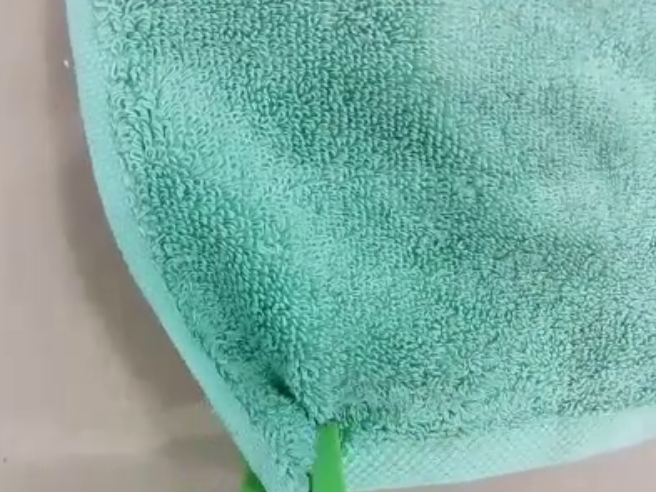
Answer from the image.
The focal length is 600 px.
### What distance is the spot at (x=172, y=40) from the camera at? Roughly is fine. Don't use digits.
One hundred twelve millimetres

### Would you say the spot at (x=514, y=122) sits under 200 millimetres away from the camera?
Yes

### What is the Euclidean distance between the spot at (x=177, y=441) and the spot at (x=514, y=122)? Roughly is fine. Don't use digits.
One hundred thirteen millimetres

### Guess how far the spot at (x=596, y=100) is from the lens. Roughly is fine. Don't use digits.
One hundred thirty-four millimetres

